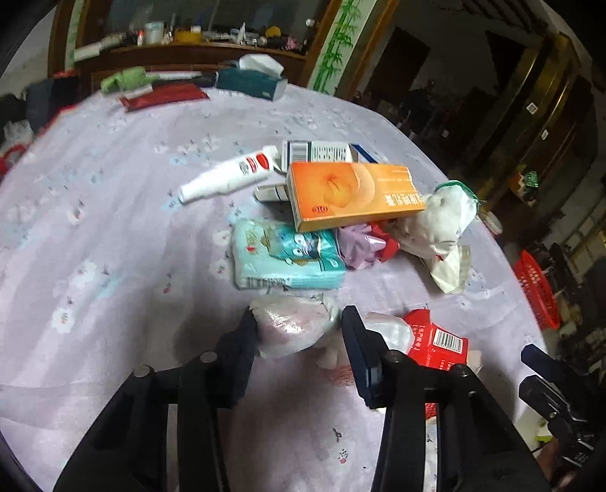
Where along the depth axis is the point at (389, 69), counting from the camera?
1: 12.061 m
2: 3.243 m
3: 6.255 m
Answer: 2
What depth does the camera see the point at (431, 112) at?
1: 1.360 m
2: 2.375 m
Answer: 2
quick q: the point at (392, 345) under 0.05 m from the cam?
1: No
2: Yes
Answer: 1
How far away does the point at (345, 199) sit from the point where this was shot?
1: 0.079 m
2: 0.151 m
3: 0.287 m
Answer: 2
